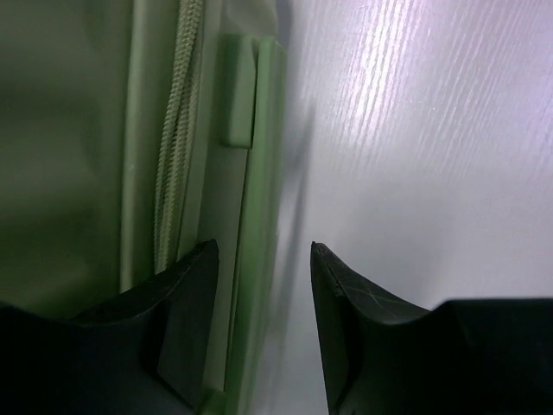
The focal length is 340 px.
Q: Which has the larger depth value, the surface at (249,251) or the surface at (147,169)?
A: the surface at (249,251)
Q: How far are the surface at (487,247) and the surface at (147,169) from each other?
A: ~19.5 cm
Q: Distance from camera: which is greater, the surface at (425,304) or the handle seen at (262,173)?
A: the surface at (425,304)
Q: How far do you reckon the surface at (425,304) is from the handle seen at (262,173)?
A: ~14.6 cm
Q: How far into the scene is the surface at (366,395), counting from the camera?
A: ~6.8 cm
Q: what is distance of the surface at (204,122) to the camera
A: ~12.5 cm
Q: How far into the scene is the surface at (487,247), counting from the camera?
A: ~20.2 cm
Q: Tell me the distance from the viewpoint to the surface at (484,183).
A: ~19.9 cm
